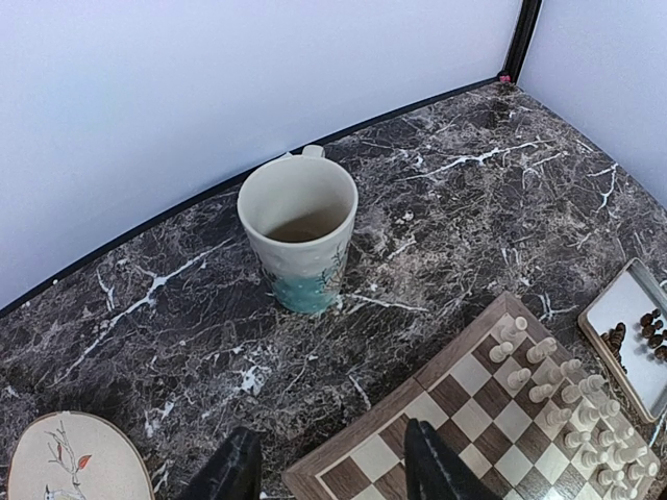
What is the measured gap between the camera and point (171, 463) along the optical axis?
0.277 meters

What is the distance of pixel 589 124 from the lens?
0.580 m

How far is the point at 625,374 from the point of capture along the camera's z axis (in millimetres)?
292

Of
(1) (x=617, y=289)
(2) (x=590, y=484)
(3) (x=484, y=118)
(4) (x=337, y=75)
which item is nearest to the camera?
(2) (x=590, y=484)

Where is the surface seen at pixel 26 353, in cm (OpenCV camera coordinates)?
(-37.7, 12.9, 33.0)

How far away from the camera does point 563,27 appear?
51.4 centimetres

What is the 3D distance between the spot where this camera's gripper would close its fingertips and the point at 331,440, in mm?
203

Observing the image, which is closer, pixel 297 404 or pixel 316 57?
pixel 297 404

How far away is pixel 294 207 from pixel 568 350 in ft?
1.102

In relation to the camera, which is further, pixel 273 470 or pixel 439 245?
pixel 439 245

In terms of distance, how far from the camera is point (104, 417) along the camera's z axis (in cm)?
29.7

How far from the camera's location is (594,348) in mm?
319

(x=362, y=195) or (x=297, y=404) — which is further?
(x=362, y=195)

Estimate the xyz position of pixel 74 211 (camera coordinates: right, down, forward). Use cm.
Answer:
(-31.8, -5.0, 37.7)

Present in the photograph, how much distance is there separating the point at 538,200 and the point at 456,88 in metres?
0.322

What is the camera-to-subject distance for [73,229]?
39.3cm

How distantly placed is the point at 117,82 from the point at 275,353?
0.330m

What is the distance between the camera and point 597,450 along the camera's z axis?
239mm

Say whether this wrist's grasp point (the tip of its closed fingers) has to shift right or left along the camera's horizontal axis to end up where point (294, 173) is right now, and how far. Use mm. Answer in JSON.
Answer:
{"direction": "left", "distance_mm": 28}

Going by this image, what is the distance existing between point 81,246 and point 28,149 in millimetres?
169

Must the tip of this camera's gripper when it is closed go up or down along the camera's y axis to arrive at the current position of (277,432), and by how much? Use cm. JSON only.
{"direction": "down", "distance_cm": 11.2}

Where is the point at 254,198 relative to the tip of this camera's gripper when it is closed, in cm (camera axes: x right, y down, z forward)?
(-6.0, -9.8, 19.7)

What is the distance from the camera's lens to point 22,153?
285 mm

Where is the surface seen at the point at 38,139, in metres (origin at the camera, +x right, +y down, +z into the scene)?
(-0.310, -0.122, 0.288)

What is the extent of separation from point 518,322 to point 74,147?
511mm

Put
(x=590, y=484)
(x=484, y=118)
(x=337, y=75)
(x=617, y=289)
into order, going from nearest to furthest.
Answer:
(x=590, y=484) → (x=617, y=289) → (x=337, y=75) → (x=484, y=118)

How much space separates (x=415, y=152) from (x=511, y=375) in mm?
335
